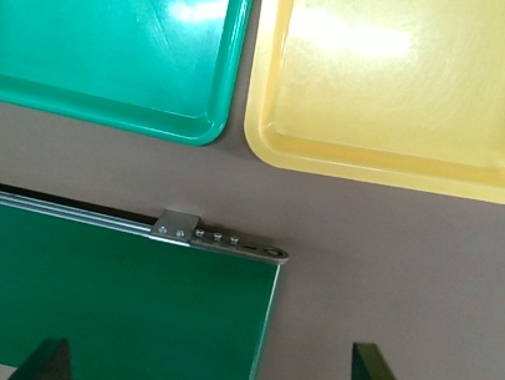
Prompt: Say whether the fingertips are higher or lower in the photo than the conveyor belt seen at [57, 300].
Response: lower

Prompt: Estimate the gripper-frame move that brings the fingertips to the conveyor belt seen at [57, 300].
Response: 14.9 centimetres left, 7.3 centimetres down, 24.2 centimetres forward

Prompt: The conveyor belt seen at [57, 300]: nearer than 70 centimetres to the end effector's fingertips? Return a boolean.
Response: true

